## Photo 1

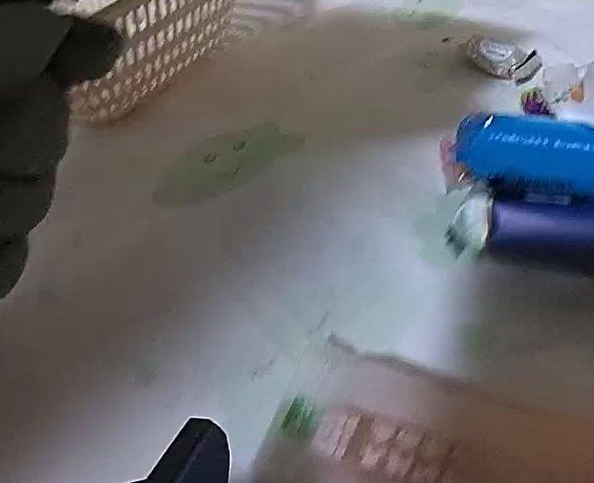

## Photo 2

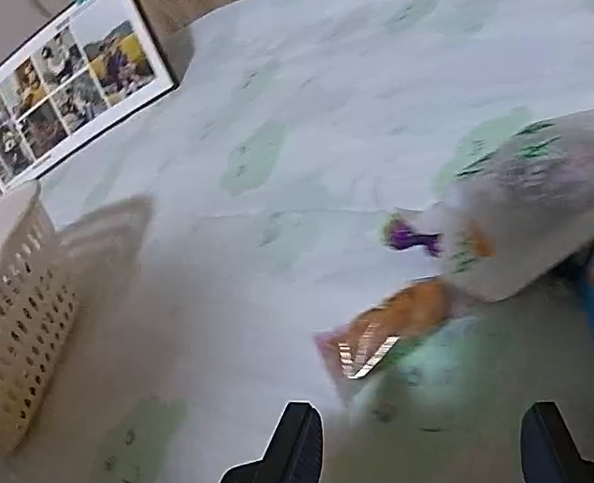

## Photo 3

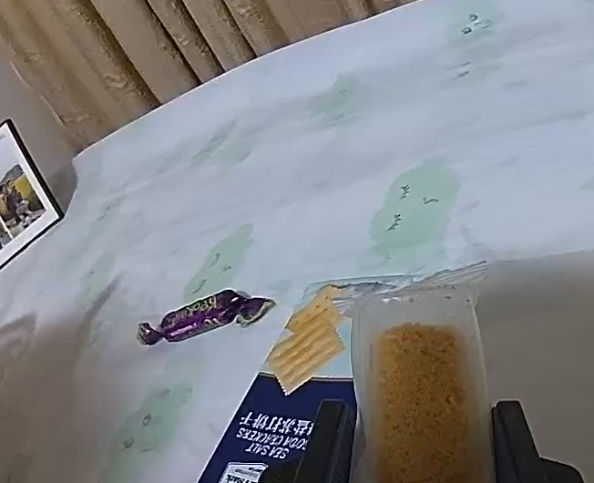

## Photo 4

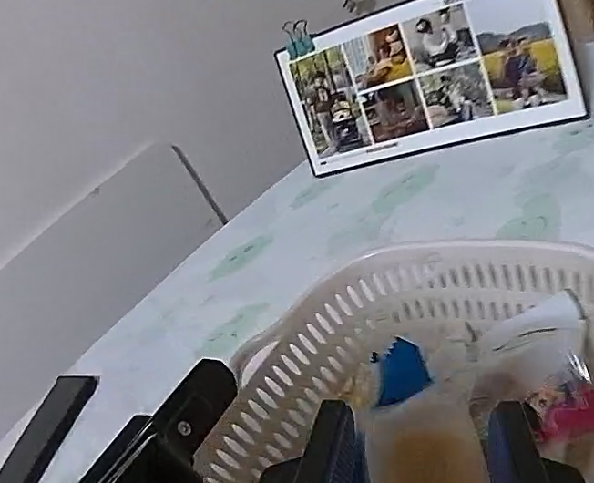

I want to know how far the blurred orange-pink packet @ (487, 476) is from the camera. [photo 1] 12.9 cm
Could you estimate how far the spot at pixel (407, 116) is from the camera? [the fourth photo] 51.6 cm
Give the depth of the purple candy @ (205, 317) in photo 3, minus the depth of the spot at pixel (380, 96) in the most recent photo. -24.8 cm
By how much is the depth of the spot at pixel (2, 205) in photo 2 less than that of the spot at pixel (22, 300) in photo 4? 60.6 cm
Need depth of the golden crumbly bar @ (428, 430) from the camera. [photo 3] 10.5 cm
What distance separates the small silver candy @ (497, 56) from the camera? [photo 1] 27.9 cm
